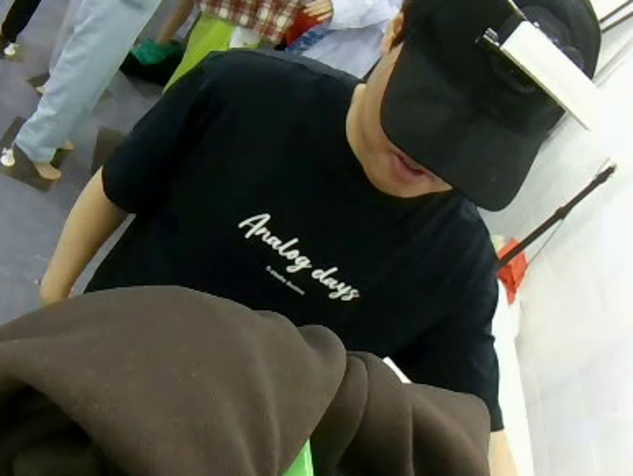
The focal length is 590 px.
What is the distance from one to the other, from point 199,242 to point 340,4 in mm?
1486

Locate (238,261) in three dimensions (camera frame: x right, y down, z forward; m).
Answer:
(-0.082, 0.025, 0.624)

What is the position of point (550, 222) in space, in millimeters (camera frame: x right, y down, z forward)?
(753, -62, 1827)

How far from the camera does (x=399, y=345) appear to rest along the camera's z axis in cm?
67.0

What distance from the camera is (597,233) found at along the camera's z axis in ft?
7.54

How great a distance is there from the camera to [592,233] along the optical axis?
7.654 feet

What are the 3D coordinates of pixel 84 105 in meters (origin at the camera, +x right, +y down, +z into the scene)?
(-0.832, -0.494, 2.022)

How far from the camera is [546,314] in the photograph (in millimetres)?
2333

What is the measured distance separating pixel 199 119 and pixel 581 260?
2.10 metres

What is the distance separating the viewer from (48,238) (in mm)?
2068

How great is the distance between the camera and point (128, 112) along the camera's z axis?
9.411 ft

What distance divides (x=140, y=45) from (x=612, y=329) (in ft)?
8.86

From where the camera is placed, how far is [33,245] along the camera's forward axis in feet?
6.59

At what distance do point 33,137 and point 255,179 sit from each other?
5.974ft

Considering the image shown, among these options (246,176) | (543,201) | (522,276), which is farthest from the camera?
(543,201)

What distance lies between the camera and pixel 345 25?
6.488 feet

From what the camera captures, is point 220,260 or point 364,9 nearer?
point 220,260

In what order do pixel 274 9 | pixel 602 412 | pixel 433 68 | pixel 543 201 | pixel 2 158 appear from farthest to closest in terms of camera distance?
pixel 543 201
pixel 2 158
pixel 274 9
pixel 602 412
pixel 433 68

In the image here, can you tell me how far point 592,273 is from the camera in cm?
220.6

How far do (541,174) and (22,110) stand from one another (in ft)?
8.19

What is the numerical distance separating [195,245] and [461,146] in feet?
1.04

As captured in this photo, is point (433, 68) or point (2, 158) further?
point (2, 158)

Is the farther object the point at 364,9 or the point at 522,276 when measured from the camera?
the point at 522,276
